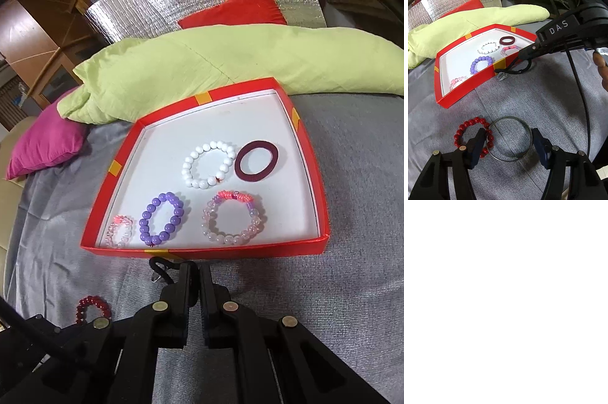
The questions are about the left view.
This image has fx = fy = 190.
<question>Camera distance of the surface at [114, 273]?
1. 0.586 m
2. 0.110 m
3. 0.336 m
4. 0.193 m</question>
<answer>4</answer>
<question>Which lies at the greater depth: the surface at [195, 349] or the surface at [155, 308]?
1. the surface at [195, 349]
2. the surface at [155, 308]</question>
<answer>1</answer>
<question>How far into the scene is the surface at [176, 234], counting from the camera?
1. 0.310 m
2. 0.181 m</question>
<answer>2</answer>
